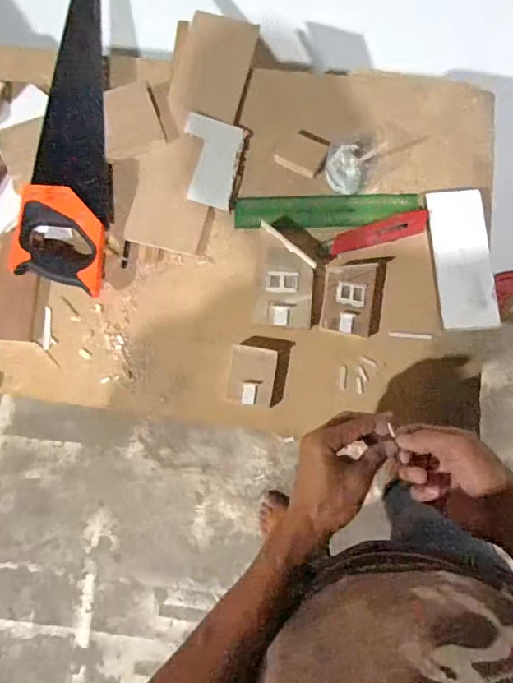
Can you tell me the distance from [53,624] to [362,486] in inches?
50.70

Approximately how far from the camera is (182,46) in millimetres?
701

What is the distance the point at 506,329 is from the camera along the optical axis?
1.413 metres

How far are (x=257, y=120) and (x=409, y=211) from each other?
0.259 metres

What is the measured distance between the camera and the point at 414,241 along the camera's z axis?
0.641 meters

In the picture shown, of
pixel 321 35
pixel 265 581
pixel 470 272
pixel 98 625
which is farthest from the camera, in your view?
pixel 98 625

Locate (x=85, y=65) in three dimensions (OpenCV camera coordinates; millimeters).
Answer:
(-236, -381, 643)

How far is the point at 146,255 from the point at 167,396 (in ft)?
0.636

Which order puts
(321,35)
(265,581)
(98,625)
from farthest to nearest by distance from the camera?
(98,625), (321,35), (265,581)

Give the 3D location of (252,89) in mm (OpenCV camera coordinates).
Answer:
(-6, -374, 696)

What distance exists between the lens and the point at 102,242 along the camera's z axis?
0.616 meters

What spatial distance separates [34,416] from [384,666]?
4.283 feet

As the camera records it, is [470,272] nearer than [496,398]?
Yes

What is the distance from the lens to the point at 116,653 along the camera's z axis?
1.312 m

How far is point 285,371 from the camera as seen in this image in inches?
24.51

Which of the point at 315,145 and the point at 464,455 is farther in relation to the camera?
the point at 315,145

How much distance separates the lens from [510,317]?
1.437 m

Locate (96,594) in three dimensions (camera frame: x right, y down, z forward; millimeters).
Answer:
(-436, 688, 1323)

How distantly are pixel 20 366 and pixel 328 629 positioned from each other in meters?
0.480

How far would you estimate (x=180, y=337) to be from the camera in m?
0.629

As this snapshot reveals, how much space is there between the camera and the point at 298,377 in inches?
24.45

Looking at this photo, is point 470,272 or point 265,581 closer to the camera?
point 265,581

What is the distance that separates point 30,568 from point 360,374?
3.975 feet
